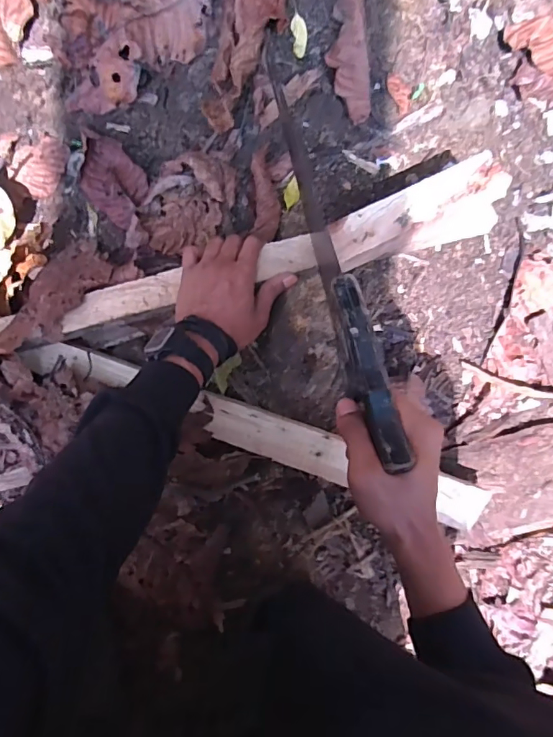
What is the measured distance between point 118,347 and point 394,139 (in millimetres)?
465

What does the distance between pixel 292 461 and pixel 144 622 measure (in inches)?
10.72

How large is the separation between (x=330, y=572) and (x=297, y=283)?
367mm

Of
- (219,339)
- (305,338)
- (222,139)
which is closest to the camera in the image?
(219,339)

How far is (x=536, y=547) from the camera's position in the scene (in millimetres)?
636

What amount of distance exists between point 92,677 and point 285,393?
40.0cm

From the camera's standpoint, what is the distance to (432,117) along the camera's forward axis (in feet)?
2.151

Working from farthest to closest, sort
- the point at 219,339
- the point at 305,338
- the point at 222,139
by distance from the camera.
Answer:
1. the point at 222,139
2. the point at 305,338
3. the point at 219,339

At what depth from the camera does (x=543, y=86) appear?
66.3cm

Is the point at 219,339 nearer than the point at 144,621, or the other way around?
the point at 219,339

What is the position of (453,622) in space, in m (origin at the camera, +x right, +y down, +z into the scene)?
(0.143, 0.204, 0.384)

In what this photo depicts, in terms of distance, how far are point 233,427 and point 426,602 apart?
0.969ft

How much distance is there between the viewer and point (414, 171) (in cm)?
65.7

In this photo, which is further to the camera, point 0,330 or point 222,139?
point 222,139

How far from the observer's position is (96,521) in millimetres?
332

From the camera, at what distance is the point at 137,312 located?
54.6cm

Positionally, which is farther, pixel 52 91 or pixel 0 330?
pixel 52 91

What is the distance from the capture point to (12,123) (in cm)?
63.1

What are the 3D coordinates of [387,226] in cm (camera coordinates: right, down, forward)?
(12.1, -15.4, 52.0)

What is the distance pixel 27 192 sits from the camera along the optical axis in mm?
620

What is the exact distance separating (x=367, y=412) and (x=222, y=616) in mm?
376

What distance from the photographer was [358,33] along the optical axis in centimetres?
60.2

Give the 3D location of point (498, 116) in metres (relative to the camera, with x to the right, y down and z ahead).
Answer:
(0.315, -0.359, 0.680)
